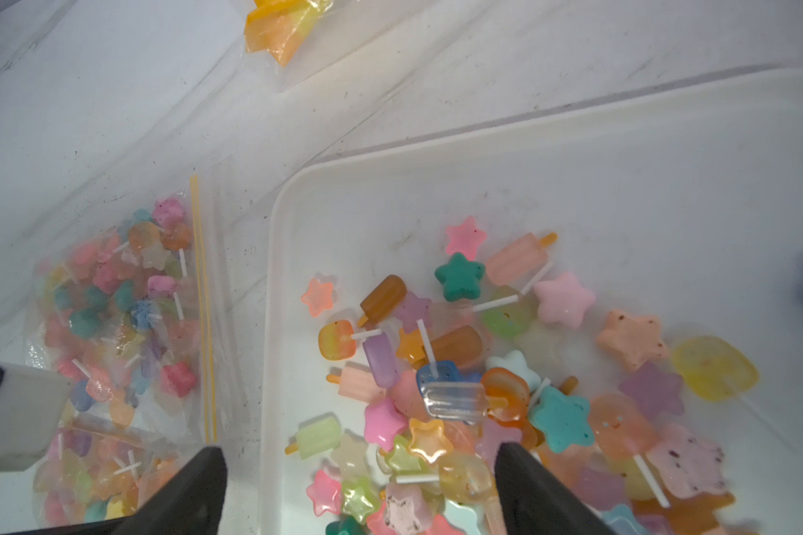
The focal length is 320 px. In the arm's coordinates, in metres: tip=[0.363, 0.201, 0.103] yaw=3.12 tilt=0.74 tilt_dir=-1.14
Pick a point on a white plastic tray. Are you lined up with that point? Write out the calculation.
White plastic tray: pixel (672, 183)
Where the gripper would land, going straight down: (410, 415)
Gap right in the picture ≈ 0.120 m
Gap up in the picture ≈ 0.100 m
Picture right, in the arm's axes = (cos(yaw), sin(yaw)) = (cos(3.12), sin(3.12)) = (-1.000, 0.022)
Picture up, in the arm's axes = (-sin(yaw), cos(yaw)) = (-0.022, -1.000)
Move = gap right × picture right + gap up × picture up = 0.120 × (-1.000, 0.022) + 0.100 × (-0.022, -1.000) = (-0.122, -0.097) m
New position = tip + move = (0.363, 0.201) + (-0.122, -0.097) = (0.241, 0.104) m
Length of the move = √((-0.122)² + (-0.097)²) = 0.156 m
Lined up (within 0.02 m)? 0.156 ≥ 0.02, so no
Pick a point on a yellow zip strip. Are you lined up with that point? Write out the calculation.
Yellow zip strip: pixel (195, 189)
Where the gripper would land, going straight down: (410, 415)
Gap right in the picture ≈ -0.170 m
Gap up in the picture ≈ 0.145 m
Picture right, in the arm's axes = (cos(yaw), sin(yaw)) = (cos(3.12), sin(3.12)) = (-1.000, 0.022)
Picture up, in the arm's axes = (-sin(yaw), cos(yaw)) = (-0.022, -1.000)
Move = gap right × picture right + gap up × picture up = -0.170 × (-1.000, 0.022) + 0.145 × (-0.022, -1.000) = (0.167, -0.149) m
New position = tip + move = (0.363, 0.201) + (0.167, -0.149) = (0.530, 0.052) m
Length of the move = √(0.167² + (-0.149)²) = 0.224 m
Lined up (within 0.02 m)? 0.224 ≥ 0.02, so no
